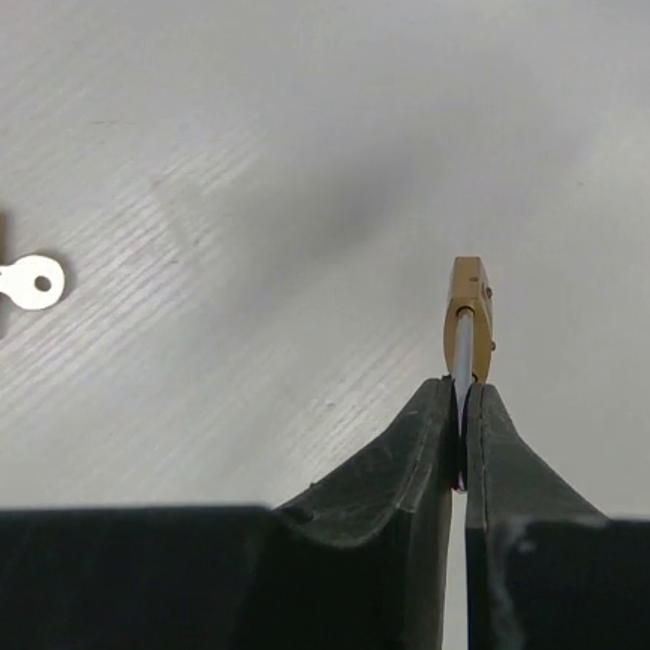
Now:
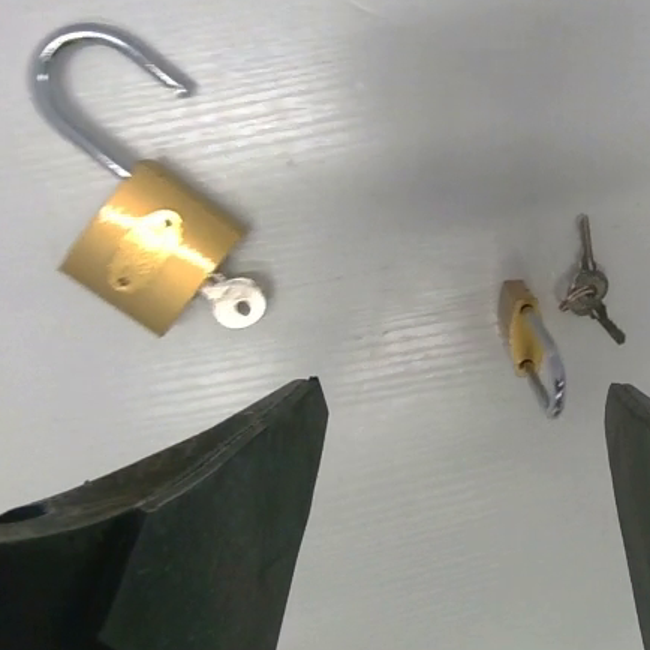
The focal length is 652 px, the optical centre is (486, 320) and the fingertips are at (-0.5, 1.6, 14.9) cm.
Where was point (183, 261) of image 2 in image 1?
out of view
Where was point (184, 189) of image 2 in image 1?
out of view
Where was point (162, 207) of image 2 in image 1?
out of view
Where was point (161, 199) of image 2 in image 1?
out of view
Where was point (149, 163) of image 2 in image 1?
out of view
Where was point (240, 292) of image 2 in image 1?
[31, 270]
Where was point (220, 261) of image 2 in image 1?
out of view
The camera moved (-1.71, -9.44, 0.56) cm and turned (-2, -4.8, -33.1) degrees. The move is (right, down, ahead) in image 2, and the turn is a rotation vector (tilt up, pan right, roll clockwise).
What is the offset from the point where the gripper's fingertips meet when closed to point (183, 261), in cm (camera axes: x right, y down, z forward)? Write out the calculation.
In image 1: out of view, so can't triangulate
Depth by eye ≈ 21.6 cm
Right of the camera = (x - centre x) * depth / focal length = (183 - 486) * 21.6 / 652 = -10.0 cm
Down from the camera = (y - centre y) * depth / focal length = (261 - 320) * 21.6 / 652 = -2.0 cm
From the fingertips = (right, down, depth) - fingertips = (-10.0, -2.0, 21.6) - (-0.5, 1.6, 14.9) = (-9.5, -3.6, 6.7) cm
Would the fingertips close on that exact spot? no
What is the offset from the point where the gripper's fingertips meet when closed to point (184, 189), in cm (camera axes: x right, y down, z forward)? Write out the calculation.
In image 1: out of view, so can't triangulate
Depth by eye ≈ 21.7 cm
Right of the camera = (x - centre x) * depth / focal length = (184 - 486) * 21.7 / 652 = -10.1 cm
Down from the camera = (y - centre y) * depth / focal length = (189 - 320) * 21.7 / 652 = -4.4 cm
From the fingertips = (right, down, depth) - fingertips = (-10.1, -4.4, 21.7) - (-0.5, 1.6, 14.9) = (-9.6, -6.0, 6.8) cm
Would the fingertips close on that exact spot? no
